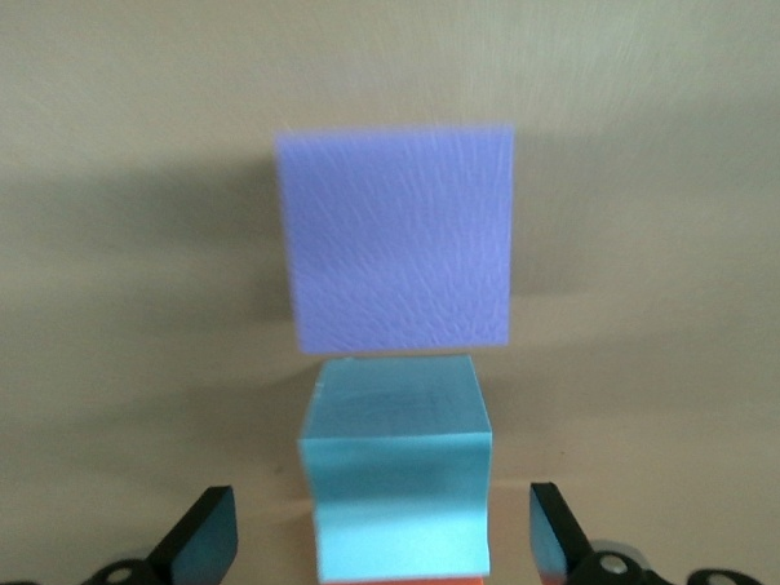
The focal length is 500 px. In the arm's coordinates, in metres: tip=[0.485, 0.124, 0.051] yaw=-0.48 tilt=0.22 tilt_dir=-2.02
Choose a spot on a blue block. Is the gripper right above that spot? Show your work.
Blue block: pixel (397, 470)
Where the gripper would land: (383, 493)
Offset right in the picture ≈ 0.005 m
Offset up in the picture ≈ 0.013 m
Picture right, in the arm's axes = (cos(yaw), sin(yaw)) = (cos(-0.48), sin(-0.48)) = (0.887, -0.462)
Picture up, in the arm's axes = (-sin(yaw), cos(yaw)) = (0.462, 0.887)
Move = offset right × picture right + offset up × picture up = 0.005 × (0.887, -0.462) + 0.013 × (0.462, 0.887) = (0.010, 0.009) m
New position = tip + move = (0.485, 0.124) + (0.010, 0.009) = (0.495, 0.133) m
Distance to move = √(0.010² + 0.009²) = 0.013 m
Lined up (within 0.02 m)? 0.013 < 0.02, so yes
